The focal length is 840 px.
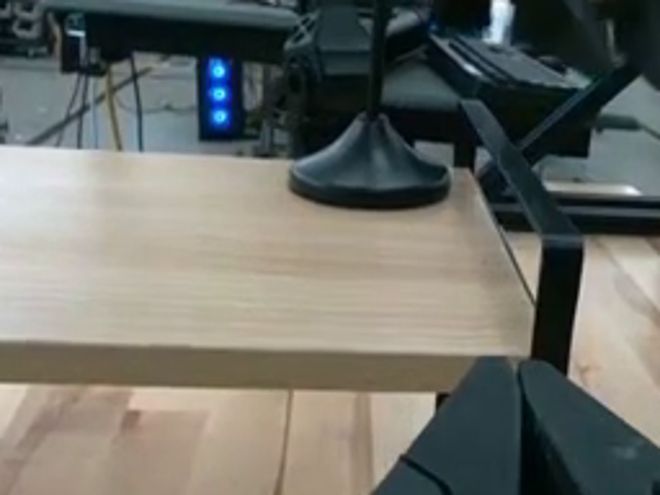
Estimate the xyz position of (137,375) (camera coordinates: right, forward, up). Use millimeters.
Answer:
(-46, 214, -31)

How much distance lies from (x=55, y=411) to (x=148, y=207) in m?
0.122

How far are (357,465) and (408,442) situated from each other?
0.087ft

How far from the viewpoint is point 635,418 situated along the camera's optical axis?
368mm

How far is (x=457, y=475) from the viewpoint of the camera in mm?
72

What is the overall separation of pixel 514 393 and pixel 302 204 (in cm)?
23.7

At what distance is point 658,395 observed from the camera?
1.253ft

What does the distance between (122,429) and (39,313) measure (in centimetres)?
15.4

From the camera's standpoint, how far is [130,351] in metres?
0.213

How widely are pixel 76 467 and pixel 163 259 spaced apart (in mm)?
127

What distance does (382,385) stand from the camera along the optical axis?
0.211m

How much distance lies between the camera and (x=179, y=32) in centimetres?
95.0

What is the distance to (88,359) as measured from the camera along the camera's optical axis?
21.4cm

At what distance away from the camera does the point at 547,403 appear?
88 millimetres

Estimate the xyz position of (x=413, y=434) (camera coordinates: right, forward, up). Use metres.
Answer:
(0.038, 0.364, -0.082)

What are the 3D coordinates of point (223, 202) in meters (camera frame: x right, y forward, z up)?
(-0.039, 0.326, 0.017)

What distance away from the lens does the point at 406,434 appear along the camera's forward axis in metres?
0.364
